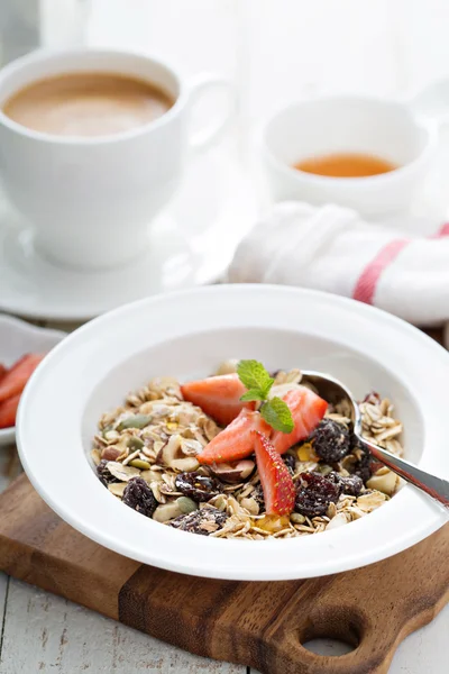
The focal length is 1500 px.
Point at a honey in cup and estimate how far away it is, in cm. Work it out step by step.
Location: (346, 165)
Edges: (294, 165), (397, 166)
Apparent span = √((397 - 294)² + (166 - 165)²) = 103 px
Physical span ≈ 5.1 cm
Depth = focal length × physical span / apparent span = 1500 × 5.1 / 103 = 74.3 cm
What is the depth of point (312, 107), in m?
0.749
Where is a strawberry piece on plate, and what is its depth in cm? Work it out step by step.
Location: (274, 477)
Edges: (259, 433), (285, 513)
Apparent span = √((285 - 259)² + (513 - 433)²) = 84 px
Physical span ≈ 3.0 cm
Depth = focal length × physical span / apparent span = 1500 × 3.0 / 84 = 53.6 cm
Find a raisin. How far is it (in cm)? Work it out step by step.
Location: (200, 521)
Edges: (168, 525), (227, 518)
Apparent span = √((227 - 168)² + (525 - 518)²) = 59 px
Physical span ≈ 2.0 cm
Depth = focal length × physical span / apparent span = 1500 × 2.0 / 59 = 50.8 cm
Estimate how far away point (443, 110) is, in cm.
75.1
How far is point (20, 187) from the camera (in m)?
0.669
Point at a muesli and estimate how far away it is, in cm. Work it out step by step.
Location: (245, 455)
Edges: (94, 446), (400, 455)
Apparent span = √((400 - 94)² + (455 - 446)²) = 306 px
Physical span ≈ 11.2 cm
Depth = focal length × physical span / apparent span = 1500 × 11.2 / 306 = 54.9 cm
